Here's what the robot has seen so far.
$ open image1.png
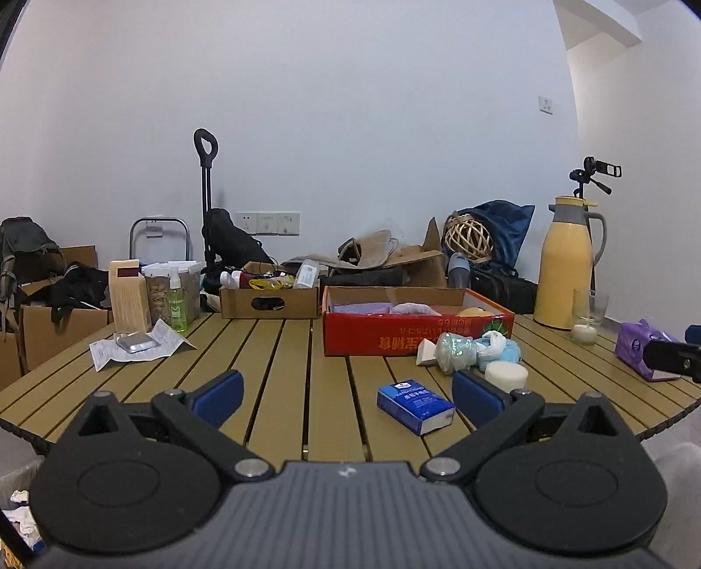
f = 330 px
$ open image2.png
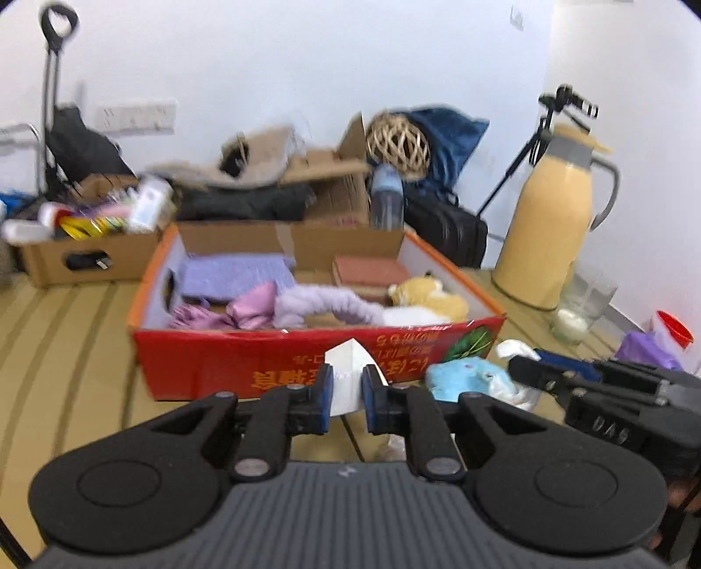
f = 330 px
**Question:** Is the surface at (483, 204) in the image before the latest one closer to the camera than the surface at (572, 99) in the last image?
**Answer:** no

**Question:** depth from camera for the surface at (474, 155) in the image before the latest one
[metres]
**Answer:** 1.2 m

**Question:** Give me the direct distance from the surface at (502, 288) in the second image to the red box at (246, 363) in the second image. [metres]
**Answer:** 0.5 m

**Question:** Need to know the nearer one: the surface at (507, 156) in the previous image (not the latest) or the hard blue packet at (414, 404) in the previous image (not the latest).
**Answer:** the hard blue packet at (414, 404) in the previous image (not the latest)

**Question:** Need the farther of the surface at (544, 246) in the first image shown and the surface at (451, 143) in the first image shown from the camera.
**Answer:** the surface at (451, 143) in the first image shown

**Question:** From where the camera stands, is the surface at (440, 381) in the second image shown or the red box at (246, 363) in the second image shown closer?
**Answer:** the red box at (246, 363) in the second image shown

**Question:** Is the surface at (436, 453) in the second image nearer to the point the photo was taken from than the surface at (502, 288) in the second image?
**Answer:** yes

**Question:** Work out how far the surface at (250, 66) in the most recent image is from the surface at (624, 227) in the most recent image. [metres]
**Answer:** 1.9 m

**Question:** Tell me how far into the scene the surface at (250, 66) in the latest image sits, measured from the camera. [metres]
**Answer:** 0.7 m

